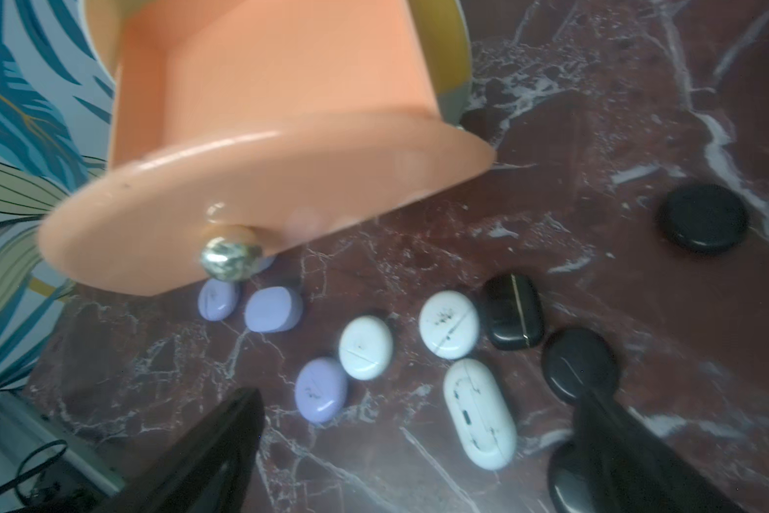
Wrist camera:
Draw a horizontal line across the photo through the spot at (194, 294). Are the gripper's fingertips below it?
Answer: yes
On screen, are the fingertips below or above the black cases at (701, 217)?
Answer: below
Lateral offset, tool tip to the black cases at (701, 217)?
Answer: 19.7 cm to the right
